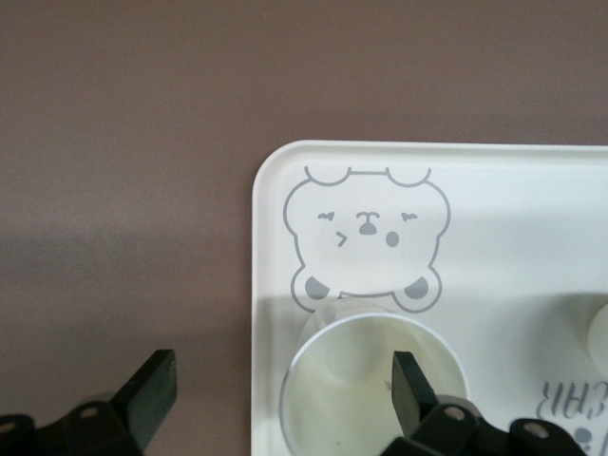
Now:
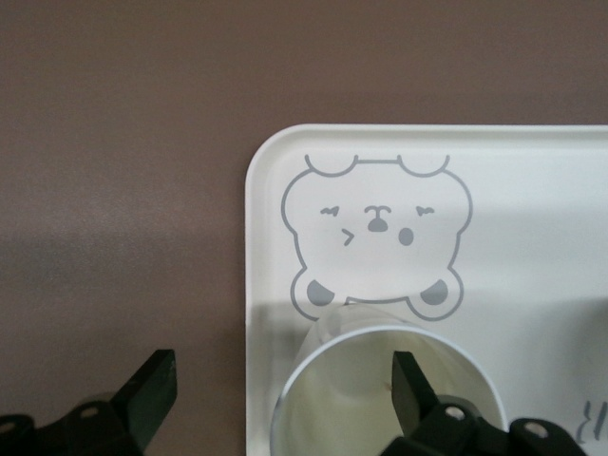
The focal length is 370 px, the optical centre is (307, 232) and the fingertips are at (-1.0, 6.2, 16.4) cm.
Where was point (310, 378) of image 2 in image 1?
[307, 363]
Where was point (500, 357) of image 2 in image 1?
[471, 345]
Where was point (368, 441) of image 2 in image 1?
[361, 419]
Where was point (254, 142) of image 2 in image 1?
[260, 155]
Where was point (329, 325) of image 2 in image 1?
[324, 316]
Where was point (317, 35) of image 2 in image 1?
[317, 60]
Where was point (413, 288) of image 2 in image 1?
[398, 284]
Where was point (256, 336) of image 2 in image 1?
[260, 326]
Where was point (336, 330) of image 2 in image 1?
[332, 319]
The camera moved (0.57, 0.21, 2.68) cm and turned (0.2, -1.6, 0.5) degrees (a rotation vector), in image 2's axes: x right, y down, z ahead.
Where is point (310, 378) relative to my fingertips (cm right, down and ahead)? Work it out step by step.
Match in image 1: (307, 363)
Lens distortion: small
With the camera's turn undone = (307, 363) rotated by (-0.2, 1.6, -0.5) degrees = (318, 364)
Shift in y = 364 - 378 = -14 px
Pixels from centre = 364 - 232 = 132 px
Depth = (focal length * move down - pixels from centre * move ahead) / shift = (370 * 0.21 - 132 * 2.68) / (-14) = (77.7 - 353.76) / (-14) = -276.06 / (-14) = 19.7 cm
Right of the camera = (x - centre x) * depth / focal length = (310 - 307) * 19.7 / 370 = 0.2 cm
Down from the camera = (y - centre y) * depth / focal length = (378 - 232) * 19.7 / 370 = 7.8 cm
From the fingertips = (right, down, depth) - fingertips = (0.2, 7.8, 19.7) - (-1.0, 6.2, 16.4) = (1.2, 1.6, 3.3) cm
Between the fingers? no
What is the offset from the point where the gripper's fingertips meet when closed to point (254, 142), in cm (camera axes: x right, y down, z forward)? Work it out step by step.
Match in image 1: (260, 155)
Lens distortion: small
With the camera's turn undone = (260, 155) rotated by (-0.2, 1.6, -0.5) degrees = (270, 157)
Shift in x = 270 - 254 = 16 px
Pixels from centre = 270 - 307 = -37 px
Depth = (focal length * move right - pixels from centre * move ahead) / shift = (370 * 0.57 - (-37) * 2.68) / 16 = (210.9 - (-99.16)) / 16 = 310.06 / 16 = 19.4 cm
Right of the camera = (x - centre x) * depth / focal length = (254 - 307) * 19.4 / 370 = -2.8 cm
Down from the camera = (y - centre y) * depth / focal length = (142 - 232) * 19.4 / 370 = -4.7 cm
From the fingertips = (right, down, depth) - fingertips = (-2.8, -4.7, 19.4) - (-1.0, 6.2, 16.4) = (-1.8, -10.9, 3.0) cm
Between the fingers? no
